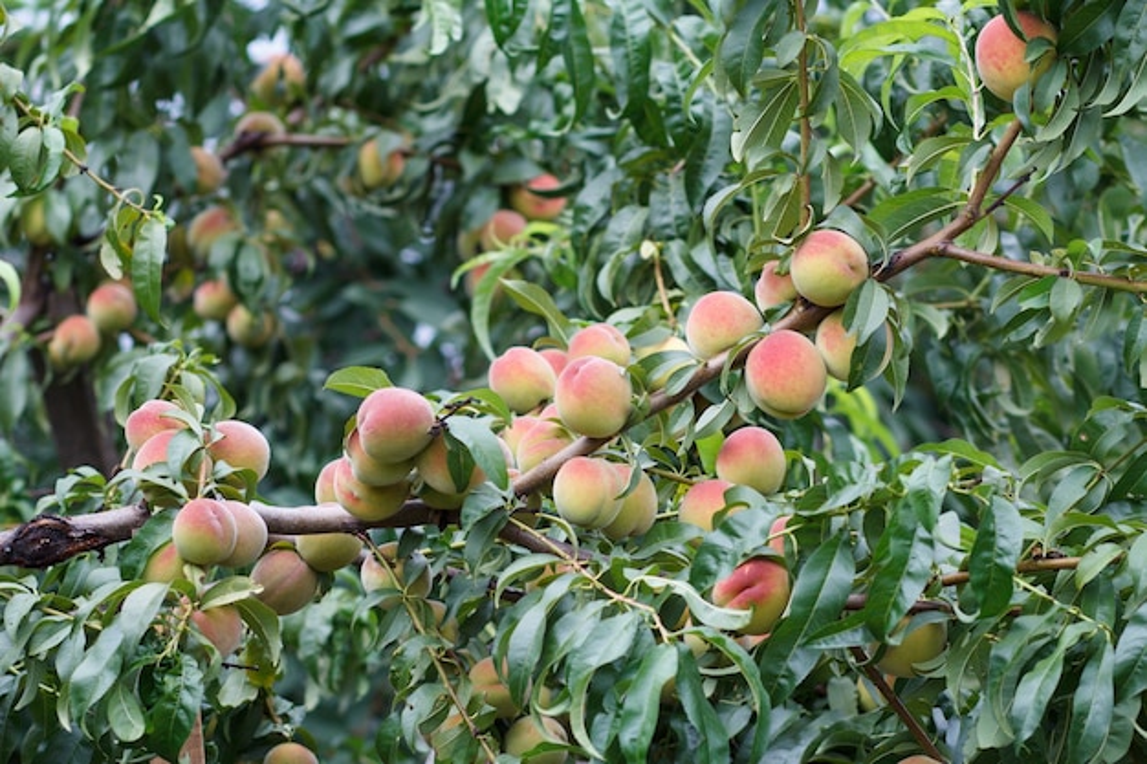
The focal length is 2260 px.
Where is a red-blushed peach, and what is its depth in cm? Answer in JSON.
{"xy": [785, 374], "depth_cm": 160.7}
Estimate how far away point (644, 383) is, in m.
1.68
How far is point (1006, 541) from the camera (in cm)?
152.6
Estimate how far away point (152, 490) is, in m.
1.67
